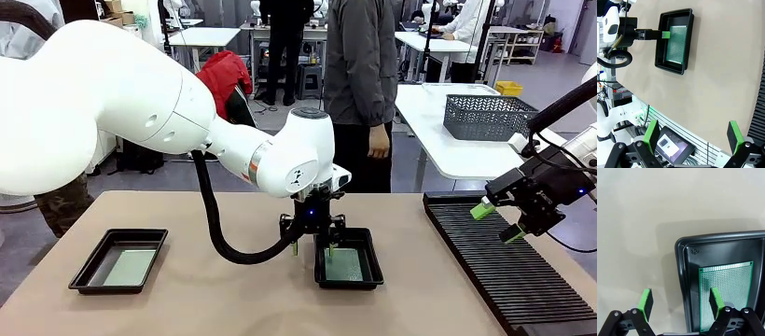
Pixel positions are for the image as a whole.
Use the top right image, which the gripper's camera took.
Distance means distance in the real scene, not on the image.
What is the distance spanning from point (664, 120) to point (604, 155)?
301.4 cm

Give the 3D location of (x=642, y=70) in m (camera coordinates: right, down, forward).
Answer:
(-0.179, -0.062, 0.577)

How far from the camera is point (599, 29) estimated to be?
0.835 feet

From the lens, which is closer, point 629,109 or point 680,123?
point 680,123

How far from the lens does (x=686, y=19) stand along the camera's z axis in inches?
14.00

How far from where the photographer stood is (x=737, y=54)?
0.267 meters

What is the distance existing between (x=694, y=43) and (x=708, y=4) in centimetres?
12.1

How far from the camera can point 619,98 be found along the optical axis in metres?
1.910

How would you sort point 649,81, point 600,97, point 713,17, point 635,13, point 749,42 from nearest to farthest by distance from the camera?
point 749,42, point 713,17, point 649,81, point 635,13, point 600,97

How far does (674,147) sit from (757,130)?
50.3cm

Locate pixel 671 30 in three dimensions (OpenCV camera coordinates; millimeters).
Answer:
(-34, -181, 405)

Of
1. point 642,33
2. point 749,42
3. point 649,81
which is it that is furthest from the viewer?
point 649,81

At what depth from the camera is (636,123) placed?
90.0 centimetres

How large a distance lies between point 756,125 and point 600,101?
208.4 centimetres

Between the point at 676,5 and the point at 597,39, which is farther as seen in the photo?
the point at 676,5

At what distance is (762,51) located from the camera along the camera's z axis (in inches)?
8.82

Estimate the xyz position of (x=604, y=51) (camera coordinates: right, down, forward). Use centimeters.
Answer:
(-21.2, -9.0, 30.1)

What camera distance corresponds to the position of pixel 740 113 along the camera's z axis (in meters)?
0.279

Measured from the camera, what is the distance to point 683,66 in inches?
13.80

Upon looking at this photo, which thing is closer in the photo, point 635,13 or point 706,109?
point 706,109

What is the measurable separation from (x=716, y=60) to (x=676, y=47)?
14.9cm

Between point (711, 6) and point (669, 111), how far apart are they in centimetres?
37.7

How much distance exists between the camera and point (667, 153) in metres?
0.603
